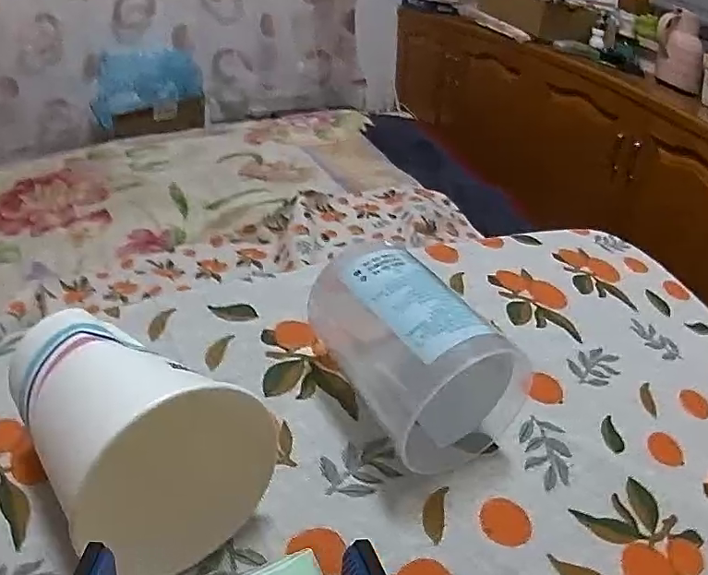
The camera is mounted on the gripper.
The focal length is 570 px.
Q1. The spot at pixel column 583, row 209 nearer to the lens than the spot at pixel column 436, row 568?
A1. No

Q2. Along the camera's optical axis, how much farther is the spot at pixel column 527, row 116 than the spot at pixel column 182, row 276? [cm] Just the number.
A2. 85.4

Q3. Can you tell how far the spot at pixel column 247, row 479 is from the camera? [cm] Just the number.
A3. 16.7

Q4. How distant is the spot at pixel column 403, row 522 from the spot at pixel column 527, row 116? [cm] Just the number.
A4. 166.4

